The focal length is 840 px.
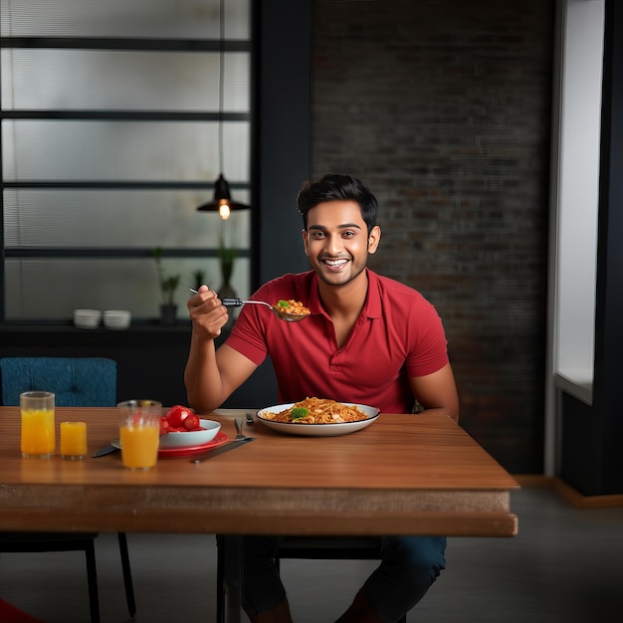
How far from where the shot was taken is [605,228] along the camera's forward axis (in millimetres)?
3963

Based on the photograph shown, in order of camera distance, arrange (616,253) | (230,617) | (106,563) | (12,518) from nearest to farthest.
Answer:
(12,518) < (230,617) < (106,563) < (616,253)

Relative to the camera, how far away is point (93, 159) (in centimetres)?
442

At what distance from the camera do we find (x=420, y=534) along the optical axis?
1555 millimetres

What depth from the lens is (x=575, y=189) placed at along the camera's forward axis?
4.50 meters

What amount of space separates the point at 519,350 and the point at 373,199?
2526 millimetres

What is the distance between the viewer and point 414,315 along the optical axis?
247 cm

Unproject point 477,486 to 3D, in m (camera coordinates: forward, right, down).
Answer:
(1.56, 0.31, 0.32)

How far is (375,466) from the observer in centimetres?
170

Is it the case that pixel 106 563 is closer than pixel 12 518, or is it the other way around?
pixel 12 518

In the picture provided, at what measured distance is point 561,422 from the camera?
4633mm

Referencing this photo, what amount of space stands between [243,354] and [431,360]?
0.55m

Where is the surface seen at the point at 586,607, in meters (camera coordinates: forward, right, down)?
(2.93, 0.96, 1.03)

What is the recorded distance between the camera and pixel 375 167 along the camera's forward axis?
4.66 m

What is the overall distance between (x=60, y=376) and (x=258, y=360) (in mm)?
785

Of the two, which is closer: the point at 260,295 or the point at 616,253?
the point at 260,295

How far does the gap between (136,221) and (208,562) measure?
1908mm

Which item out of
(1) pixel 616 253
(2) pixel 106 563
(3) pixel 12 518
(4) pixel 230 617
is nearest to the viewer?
(3) pixel 12 518

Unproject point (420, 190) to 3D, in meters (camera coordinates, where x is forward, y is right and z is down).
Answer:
(4.68, 0.61, -0.67)

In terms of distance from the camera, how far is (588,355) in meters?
4.59

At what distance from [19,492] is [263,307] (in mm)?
1086

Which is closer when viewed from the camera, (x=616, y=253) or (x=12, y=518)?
(x=12, y=518)

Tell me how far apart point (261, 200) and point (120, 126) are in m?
0.88
